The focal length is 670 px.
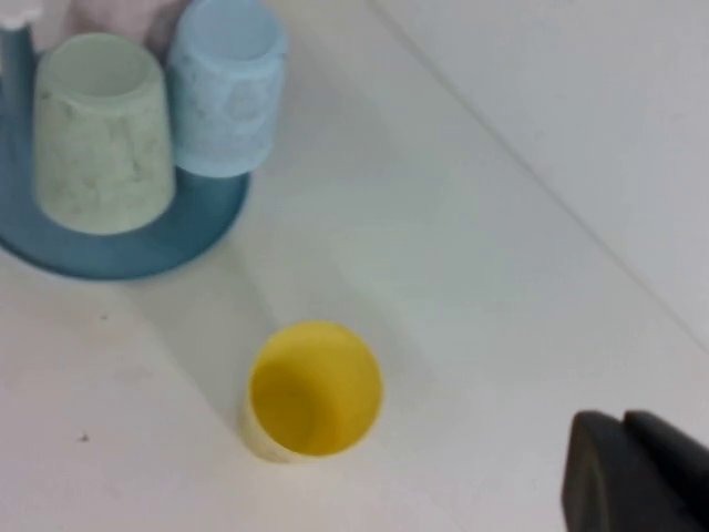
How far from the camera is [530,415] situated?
49.3 centimetres

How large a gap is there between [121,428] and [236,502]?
0.082 meters

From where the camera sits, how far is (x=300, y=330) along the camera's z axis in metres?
0.374

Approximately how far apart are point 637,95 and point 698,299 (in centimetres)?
17.8

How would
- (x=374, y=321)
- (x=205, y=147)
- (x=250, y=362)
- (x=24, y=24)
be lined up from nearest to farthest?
1. (x=24, y=24)
2. (x=205, y=147)
3. (x=250, y=362)
4. (x=374, y=321)

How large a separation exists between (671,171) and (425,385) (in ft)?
0.789

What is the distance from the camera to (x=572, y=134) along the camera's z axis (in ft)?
1.759

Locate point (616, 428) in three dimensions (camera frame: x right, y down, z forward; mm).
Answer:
(42, 23, 107)

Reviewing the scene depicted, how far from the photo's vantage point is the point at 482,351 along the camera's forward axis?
0.501 meters

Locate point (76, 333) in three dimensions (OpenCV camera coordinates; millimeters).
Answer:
(-169, 32, 415)

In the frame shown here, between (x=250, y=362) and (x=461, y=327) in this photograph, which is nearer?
(x=250, y=362)

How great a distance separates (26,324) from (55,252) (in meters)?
0.049

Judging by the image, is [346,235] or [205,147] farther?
[346,235]

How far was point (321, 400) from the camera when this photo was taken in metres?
0.434

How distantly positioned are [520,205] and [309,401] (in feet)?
0.837

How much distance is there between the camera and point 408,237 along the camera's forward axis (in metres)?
0.519

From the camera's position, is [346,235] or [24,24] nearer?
[24,24]

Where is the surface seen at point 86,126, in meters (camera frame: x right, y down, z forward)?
(-0.126, -0.073, 0.322)

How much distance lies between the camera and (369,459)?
0.442 m

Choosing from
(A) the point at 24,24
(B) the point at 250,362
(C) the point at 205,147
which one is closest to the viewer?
(A) the point at 24,24

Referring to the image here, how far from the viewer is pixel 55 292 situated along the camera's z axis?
1.380ft

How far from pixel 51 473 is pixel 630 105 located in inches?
17.79

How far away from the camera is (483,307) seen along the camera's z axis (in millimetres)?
516
